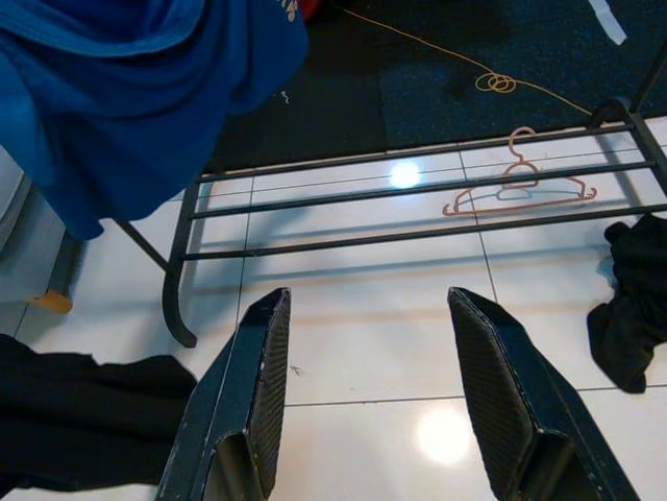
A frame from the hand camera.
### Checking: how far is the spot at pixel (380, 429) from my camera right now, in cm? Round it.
I'd say 79cm.

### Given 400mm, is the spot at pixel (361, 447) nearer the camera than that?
no

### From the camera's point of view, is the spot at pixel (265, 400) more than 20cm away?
no

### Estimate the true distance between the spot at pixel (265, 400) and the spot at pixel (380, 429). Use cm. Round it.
Roughly 79cm.

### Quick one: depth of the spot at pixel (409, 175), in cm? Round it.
Depth: 107cm.

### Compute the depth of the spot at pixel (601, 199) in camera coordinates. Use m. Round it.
Roughly 0.96m.

